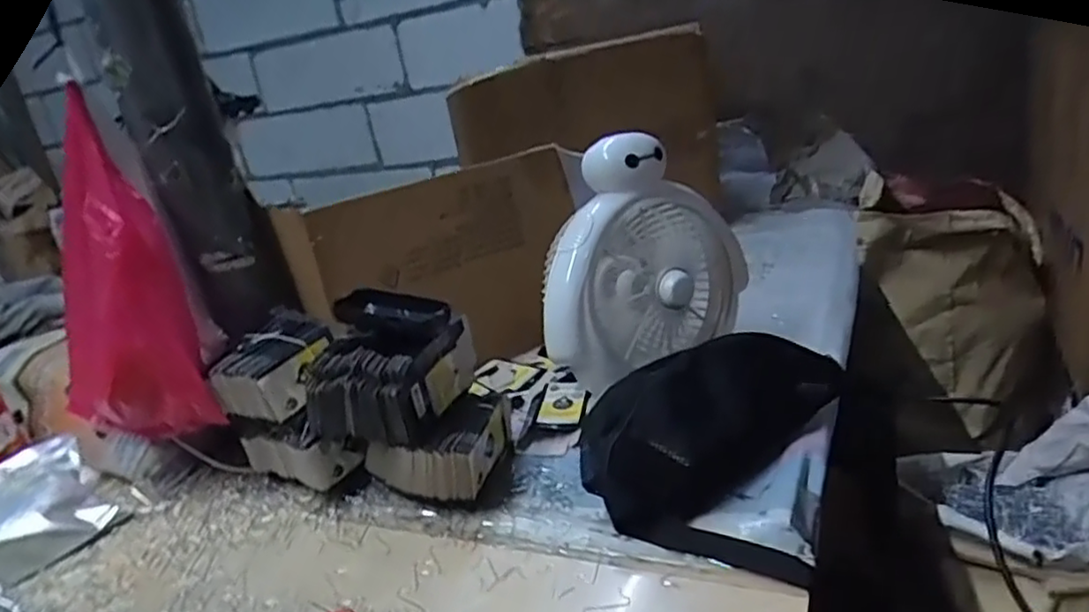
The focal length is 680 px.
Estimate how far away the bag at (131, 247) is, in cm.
65.5
